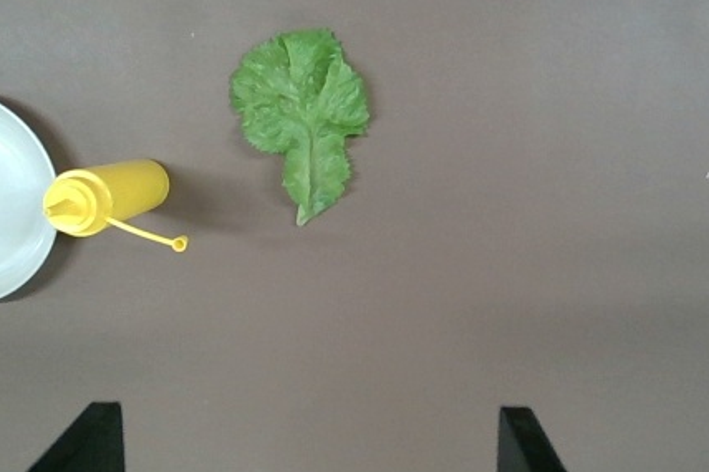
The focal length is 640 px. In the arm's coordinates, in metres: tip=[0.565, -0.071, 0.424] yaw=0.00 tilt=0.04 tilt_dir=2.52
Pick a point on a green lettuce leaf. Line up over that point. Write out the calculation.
Green lettuce leaf: at (297, 95)
Spot straight below the gripper: (356, 208)
Error right in the image ≈ -0.050 m
Error up in the image ≈ 0.103 m
Image right, in the arm's axes = (cos(yaw), sin(yaw)) = (cos(0.00), sin(0.00)) = (1.000, 0.000)
Image up, in the arm's axes = (-sin(yaw), cos(yaw)) = (0.000, 1.000)
Move = error right × image right + error up × image up = -0.050 × (1.000, 0.000) + 0.103 × (0.000, 1.000) = (-0.050, 0.103) m
Target = tip + move = (0.565, -0.071) + (-0.050, 0.103) = (0.515, 0.032) m
Length of the move = √((-0.050)² + 0.103²) = 0.114 m
Lined up to begin with (within 0.02 m)? 0.114 ≥ 0.02, so no
